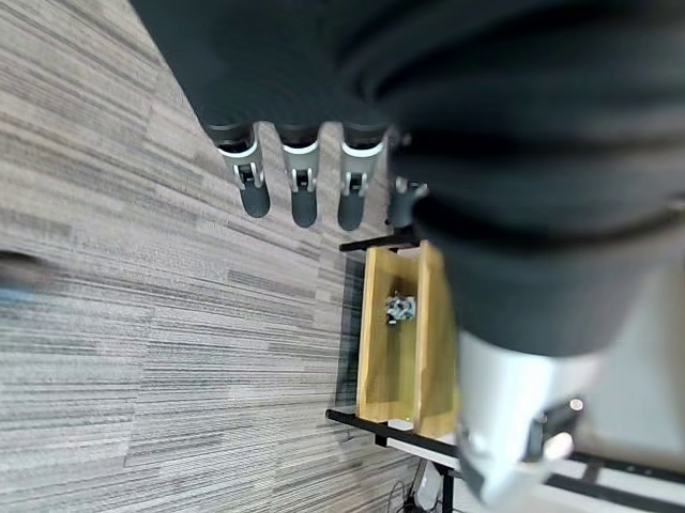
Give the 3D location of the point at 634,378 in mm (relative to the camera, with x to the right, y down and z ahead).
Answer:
(706, 249, 811)

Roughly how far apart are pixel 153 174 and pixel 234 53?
69.3cm

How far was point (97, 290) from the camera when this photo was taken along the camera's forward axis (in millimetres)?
592

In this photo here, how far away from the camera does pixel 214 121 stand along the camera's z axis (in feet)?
0.277

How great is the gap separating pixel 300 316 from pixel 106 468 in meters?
0.532

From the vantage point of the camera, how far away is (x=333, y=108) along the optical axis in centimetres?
7.4

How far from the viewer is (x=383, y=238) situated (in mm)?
1064

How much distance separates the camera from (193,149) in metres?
0.692

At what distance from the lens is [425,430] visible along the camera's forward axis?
95.0cm

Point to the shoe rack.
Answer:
[407,347]

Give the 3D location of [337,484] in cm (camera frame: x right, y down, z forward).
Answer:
(-3.7, 77.5, 124.7)

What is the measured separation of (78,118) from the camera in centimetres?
54.5

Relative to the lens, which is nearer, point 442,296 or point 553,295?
point 553,295

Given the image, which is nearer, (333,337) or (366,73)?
(366,73)

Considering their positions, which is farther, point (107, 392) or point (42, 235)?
point (107, 392)

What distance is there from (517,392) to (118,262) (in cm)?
70.9

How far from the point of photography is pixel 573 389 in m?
0.071

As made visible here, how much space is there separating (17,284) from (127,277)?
152 millimetres
